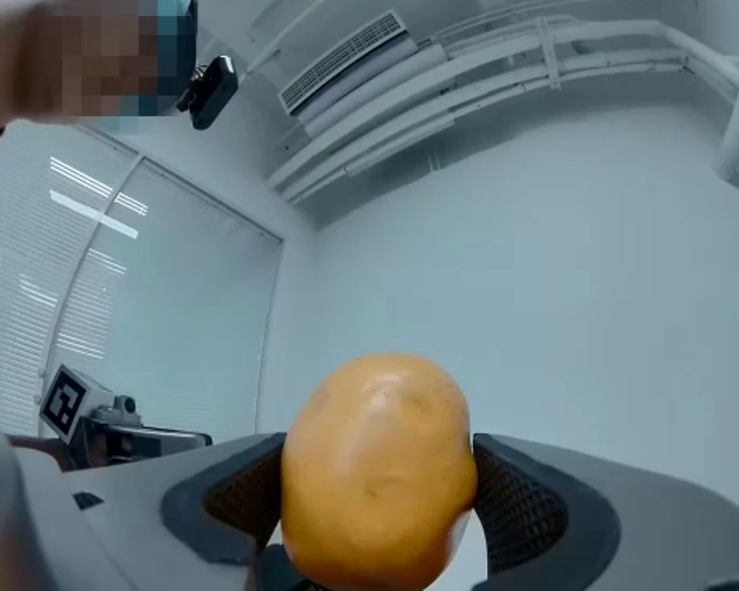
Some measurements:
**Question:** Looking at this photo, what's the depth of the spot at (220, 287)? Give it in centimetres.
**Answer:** 137.6 cm

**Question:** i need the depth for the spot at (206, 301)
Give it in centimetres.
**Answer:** 128.5 cm

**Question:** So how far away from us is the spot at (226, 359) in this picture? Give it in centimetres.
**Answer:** 129.0 cm

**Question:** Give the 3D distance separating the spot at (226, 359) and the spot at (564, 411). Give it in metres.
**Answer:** 1.710 m

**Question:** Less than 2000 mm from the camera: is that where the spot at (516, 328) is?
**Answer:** yes

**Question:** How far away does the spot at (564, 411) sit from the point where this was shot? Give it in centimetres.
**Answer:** 69.4 cm

